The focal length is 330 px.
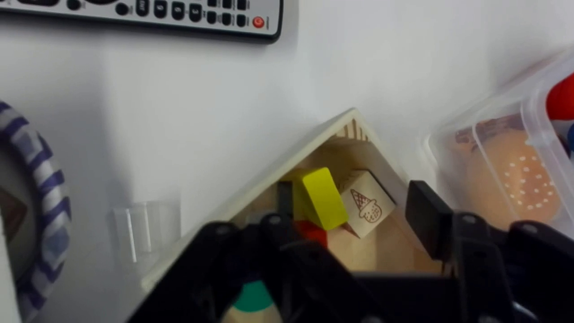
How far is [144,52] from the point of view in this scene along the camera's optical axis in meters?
0.214

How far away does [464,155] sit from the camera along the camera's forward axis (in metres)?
0.226

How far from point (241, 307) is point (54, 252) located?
9.9 centimetres

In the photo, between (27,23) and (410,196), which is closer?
(410,196)

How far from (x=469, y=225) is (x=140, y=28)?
0.217 metres

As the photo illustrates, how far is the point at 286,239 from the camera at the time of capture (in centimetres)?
10.9

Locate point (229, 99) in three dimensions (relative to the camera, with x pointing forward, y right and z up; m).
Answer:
(0.222, -0.040, 0.043)

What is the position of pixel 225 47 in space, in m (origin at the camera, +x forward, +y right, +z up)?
(0.222, -0.043, 0.078)

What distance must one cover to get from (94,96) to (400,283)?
20.7 cm

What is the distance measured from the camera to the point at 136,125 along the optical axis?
0.211 metres

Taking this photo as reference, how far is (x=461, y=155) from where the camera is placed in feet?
0.751

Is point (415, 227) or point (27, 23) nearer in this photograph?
point (415, 227)

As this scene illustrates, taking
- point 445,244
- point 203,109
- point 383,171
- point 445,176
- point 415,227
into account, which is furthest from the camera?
point 445,176

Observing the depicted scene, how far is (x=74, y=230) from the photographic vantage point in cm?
20.3

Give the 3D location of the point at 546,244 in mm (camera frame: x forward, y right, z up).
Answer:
(107, 83, -27)

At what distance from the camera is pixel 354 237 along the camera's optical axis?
0.230m

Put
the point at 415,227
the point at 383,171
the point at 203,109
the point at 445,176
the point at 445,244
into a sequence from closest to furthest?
the point at 445,244, the point at 415,227, the point at 383,171, the point at 203,109, the point at 445,176

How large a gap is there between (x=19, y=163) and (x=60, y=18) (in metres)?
0.086

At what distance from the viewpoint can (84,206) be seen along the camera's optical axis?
0.670ft

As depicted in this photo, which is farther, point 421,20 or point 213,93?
point 421,20

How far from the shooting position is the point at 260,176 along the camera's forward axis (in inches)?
8.40

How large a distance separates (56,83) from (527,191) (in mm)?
307

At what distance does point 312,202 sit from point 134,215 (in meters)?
0.107
